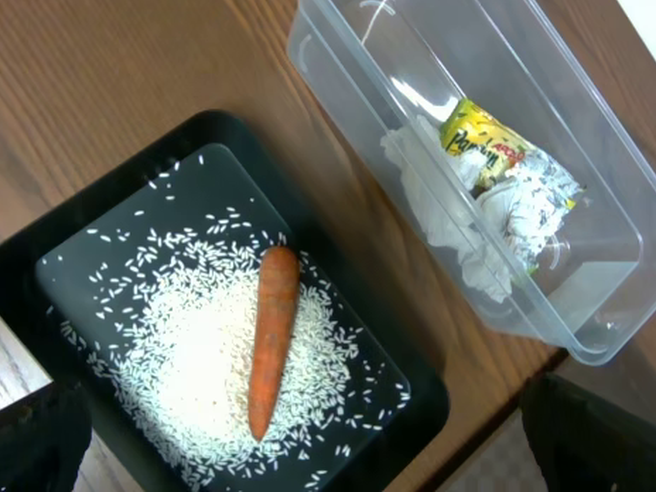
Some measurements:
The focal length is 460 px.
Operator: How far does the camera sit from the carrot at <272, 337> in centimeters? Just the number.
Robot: 30.9
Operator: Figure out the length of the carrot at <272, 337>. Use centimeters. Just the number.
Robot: 13.2
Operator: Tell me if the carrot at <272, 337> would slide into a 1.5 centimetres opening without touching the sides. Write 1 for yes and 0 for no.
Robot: 0
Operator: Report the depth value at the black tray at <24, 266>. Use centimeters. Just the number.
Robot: 29.4
